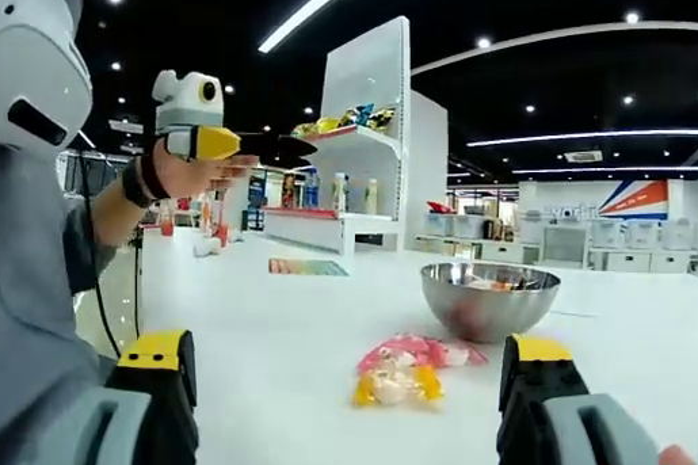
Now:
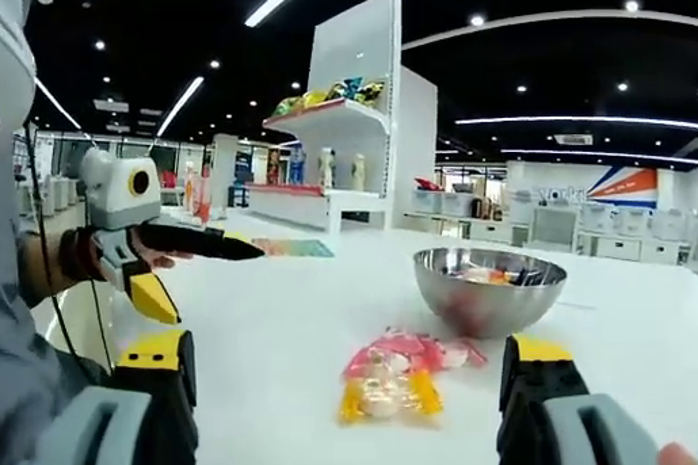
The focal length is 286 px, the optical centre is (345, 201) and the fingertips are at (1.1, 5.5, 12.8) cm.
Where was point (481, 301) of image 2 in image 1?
[482, 306]
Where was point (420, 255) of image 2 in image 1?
[427, 269]
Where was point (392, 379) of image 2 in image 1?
[399, 371]
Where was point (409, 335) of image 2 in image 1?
[416, 337]
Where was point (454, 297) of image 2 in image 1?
[458, 304]
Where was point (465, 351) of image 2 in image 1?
[466, 351]
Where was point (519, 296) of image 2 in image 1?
[516, 300]
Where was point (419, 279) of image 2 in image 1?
[425, 290]
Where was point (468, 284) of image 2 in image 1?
[469, 290]
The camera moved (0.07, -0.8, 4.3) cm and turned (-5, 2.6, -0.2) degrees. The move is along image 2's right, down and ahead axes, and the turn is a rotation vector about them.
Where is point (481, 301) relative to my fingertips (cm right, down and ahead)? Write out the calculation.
Match in image 1: (482, 306)
Lens distortion: noticeable, but triangulation still works here
Corrected for the turn = (482, 306) rotated by (5, -2.6, 0.2) degrees = (463, 277)
Disparity in y = 277 - 301 = -24 px
Pixels from centre = 277 - 201 = 76 px
Depth = (focal length * move down - pixels from centre * move ahead) / disparity = (286 * (-0.8) - 76 * 4.3) / (-24) = (-228.8 - 326.8) / (-24) = -555.6 / (-24) = 23.2 cm
Right of the camera: about 12.6 cm
Down from the camera: about 9.3 cm
From the fingertips = (right, down, depth) - fingertips = (12.6, 9.3, 23.2) - (1.1, 5.5, 12.8) = (11.5, 3.8, 10.4) cm
Between the fingers? no
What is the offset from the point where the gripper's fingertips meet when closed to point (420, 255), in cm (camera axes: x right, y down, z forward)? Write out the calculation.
Match in image 1: (427, 269)
Lens distortion: too large to triangulate
Estimated depth: about 35.8 cm
Right of the camera: about 9.7 cm
Down from the camera: about 7.1 cm
From the fingertips = (right, down, depth) - fingertips = (9.7, 7.1, 35.8) - (1.1, 5.5, 12.8) = (8.6, 1.6, 23.0) cm
Between the fingers? no
